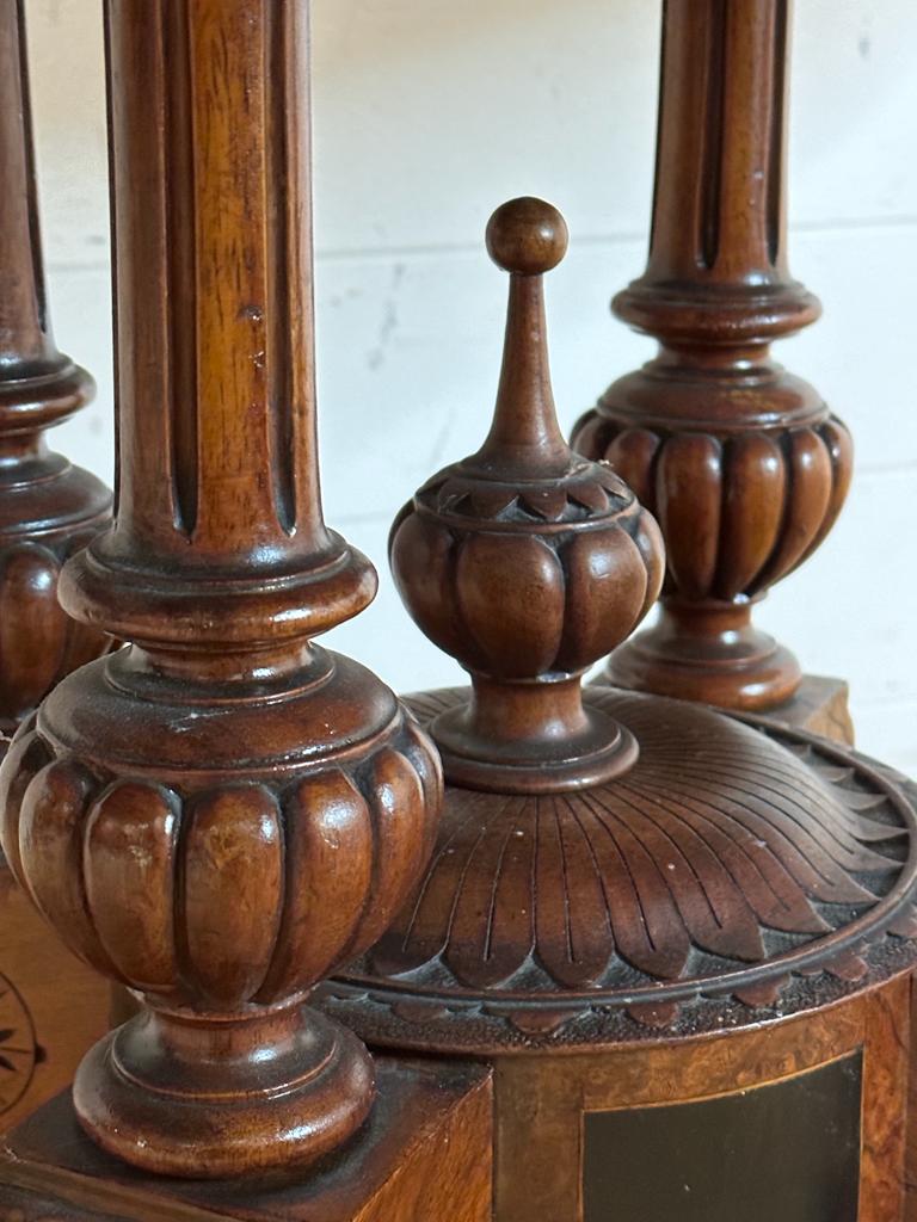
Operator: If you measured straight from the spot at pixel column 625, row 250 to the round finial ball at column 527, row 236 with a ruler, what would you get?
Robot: 569 mm
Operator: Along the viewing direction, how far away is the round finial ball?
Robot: 827 mm
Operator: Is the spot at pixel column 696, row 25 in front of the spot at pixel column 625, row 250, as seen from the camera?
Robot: yes
